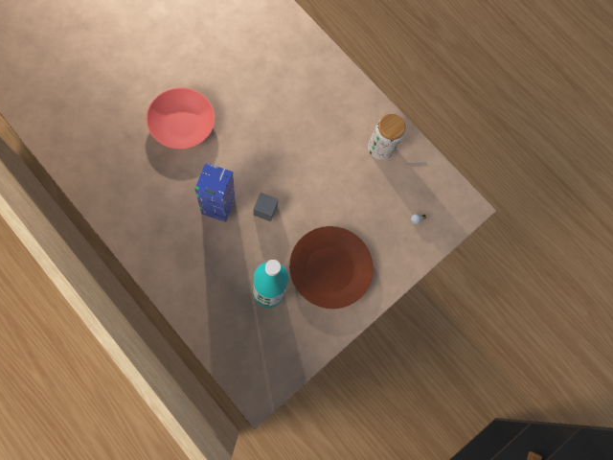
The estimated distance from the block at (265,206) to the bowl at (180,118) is 0.4 meters.
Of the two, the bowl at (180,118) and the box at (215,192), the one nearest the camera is the box.
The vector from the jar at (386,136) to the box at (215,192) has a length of 0.5 meters.
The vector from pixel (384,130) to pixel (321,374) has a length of 1.2 meters.
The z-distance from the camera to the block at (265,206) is 1.4 meters.
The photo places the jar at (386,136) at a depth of 1.4 meters.
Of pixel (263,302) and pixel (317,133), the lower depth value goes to pixel (263,302).
